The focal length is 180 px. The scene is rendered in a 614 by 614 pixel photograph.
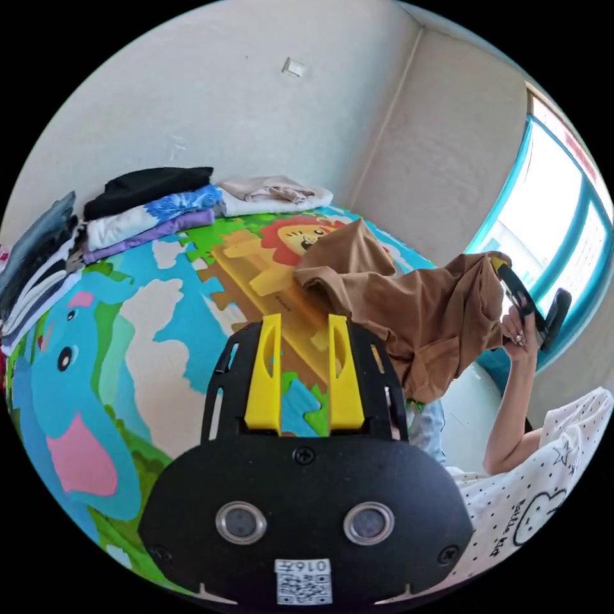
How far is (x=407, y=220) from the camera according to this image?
136.1cm

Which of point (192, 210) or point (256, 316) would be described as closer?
point (256, 316)

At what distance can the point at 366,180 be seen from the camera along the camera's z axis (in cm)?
139.9

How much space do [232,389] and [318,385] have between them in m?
0.189

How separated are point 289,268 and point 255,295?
0.117 meters

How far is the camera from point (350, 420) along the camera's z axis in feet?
0.198

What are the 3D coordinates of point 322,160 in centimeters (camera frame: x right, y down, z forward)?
(9.4, -105.5, 99.4)

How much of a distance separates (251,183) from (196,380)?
786 millimetres

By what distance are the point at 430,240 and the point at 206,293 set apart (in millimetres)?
1721

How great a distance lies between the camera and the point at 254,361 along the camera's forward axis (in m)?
0.084

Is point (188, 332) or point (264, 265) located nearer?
point (188, 332)

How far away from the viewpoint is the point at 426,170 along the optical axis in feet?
3.355

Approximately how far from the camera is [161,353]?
0.209 m

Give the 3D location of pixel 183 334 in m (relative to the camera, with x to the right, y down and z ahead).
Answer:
(-0.194, 0.034, 0.239)

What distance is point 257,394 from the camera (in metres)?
0.069

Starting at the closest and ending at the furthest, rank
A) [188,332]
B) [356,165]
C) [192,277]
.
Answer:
[188,332] → [192,277] → [356,165]

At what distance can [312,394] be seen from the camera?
0.752ft

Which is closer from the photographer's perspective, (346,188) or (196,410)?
(196,410)

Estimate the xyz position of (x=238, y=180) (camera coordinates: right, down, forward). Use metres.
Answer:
(-0.321, -0.605, 0.663)

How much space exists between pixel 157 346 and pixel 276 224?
503 millimetres

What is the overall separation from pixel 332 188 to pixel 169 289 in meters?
1.481

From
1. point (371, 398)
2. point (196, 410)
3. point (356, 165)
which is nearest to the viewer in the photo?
point (371, 398)

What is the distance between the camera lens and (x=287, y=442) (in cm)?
4.9
